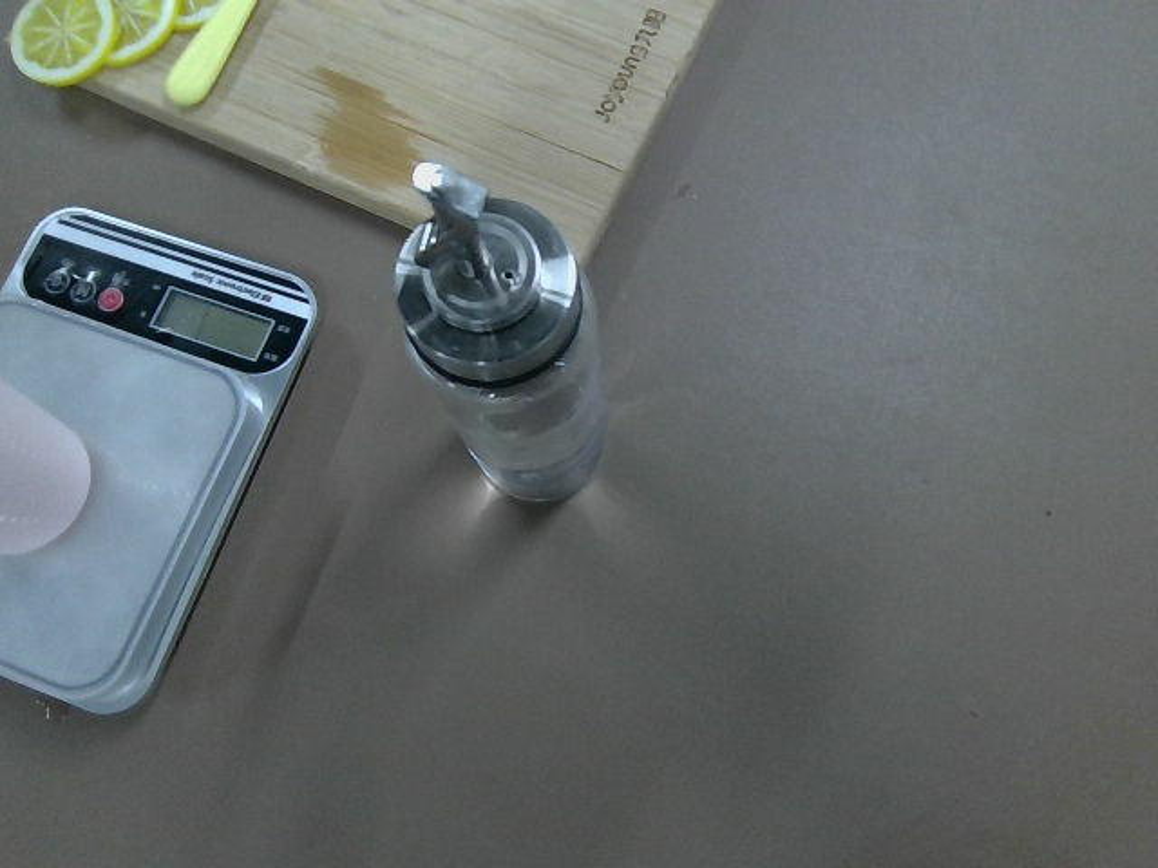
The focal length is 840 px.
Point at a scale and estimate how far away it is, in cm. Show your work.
Location: (154, 344)
Opposite edges: (10, 678), (184, 242)
Size in pixels = sqrt((184 - 10)^2 + (678 - 242)^2) = 469 px
Real size: about 20.3 cm
Distance = focal length * real size / size in pixels = 840 * 20.3 / 469 = 36.4 cm
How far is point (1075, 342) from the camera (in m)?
0.391
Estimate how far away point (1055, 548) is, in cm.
36.8
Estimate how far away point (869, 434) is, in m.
0.384
